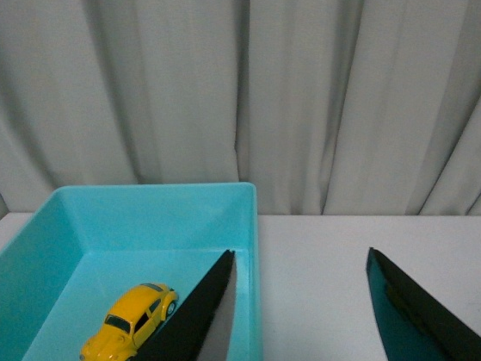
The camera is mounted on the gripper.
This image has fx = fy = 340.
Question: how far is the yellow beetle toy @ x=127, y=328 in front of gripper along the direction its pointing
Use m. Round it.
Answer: 0.13 meters

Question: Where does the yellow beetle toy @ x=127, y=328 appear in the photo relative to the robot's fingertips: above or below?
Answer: below

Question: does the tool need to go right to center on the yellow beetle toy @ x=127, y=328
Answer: nope

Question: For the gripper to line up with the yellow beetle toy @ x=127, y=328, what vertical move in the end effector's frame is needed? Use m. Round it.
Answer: down 0.21 meters

